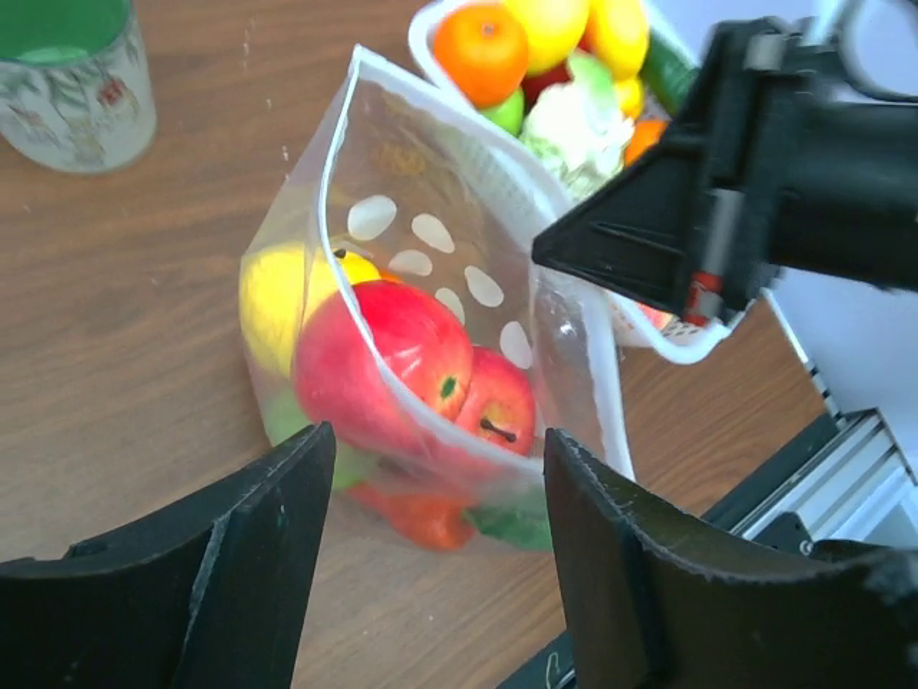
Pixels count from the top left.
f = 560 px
Q1. If the red pepper at column 432, row 523 is handed over to where the yellow fruit at column 273, row 315 sits, which way does it travel in the image, right or left?
Options: right | left
A1. left

Q2. With the camera turned upside down around its lens axis, which side of the yellow fruit at column 273, row 315 would the red pepper at column 432, row 523 be on, right or left?
Options: right | left
A2. left

